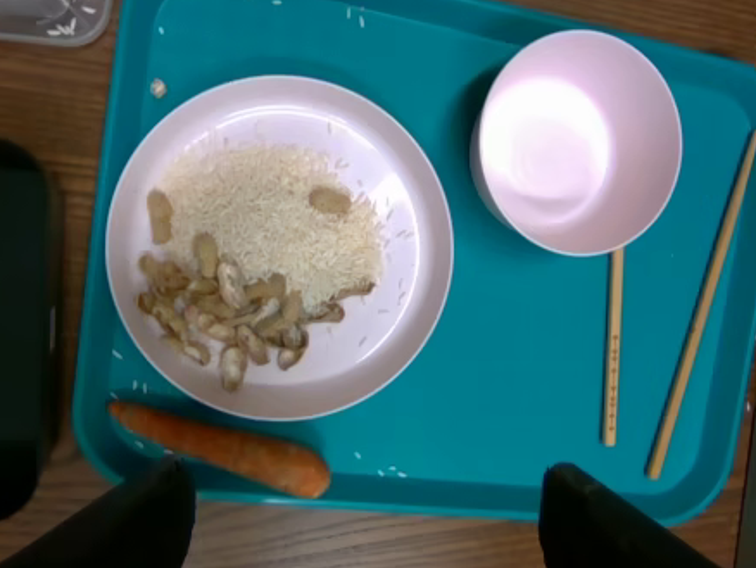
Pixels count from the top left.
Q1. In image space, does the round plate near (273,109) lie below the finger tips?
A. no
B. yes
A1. A.

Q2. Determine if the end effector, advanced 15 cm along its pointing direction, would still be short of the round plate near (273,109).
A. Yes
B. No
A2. A.

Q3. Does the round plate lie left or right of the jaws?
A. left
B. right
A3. A.

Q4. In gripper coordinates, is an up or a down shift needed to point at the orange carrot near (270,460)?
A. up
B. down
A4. B.

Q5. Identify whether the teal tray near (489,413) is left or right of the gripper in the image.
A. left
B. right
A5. B.

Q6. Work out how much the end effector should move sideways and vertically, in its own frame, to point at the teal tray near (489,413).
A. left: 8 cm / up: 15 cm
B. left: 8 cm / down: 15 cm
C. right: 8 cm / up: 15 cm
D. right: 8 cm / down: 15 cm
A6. D.

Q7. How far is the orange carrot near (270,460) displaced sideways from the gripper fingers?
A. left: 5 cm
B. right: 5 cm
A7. A.

